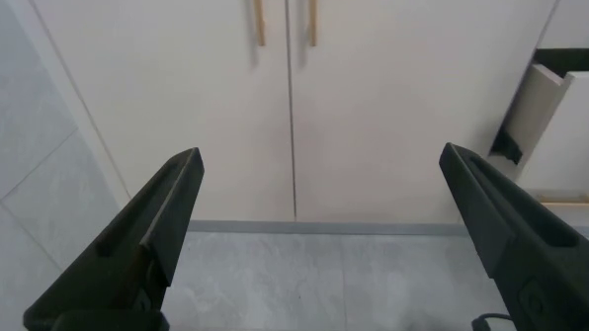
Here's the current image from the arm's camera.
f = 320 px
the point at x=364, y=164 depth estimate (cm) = 65.2
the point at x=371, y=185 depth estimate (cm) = 69.4
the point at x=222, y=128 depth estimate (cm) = 60.1
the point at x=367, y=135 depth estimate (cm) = 60.4
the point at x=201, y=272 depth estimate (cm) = 81.5
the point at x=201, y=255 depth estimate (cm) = 84.7
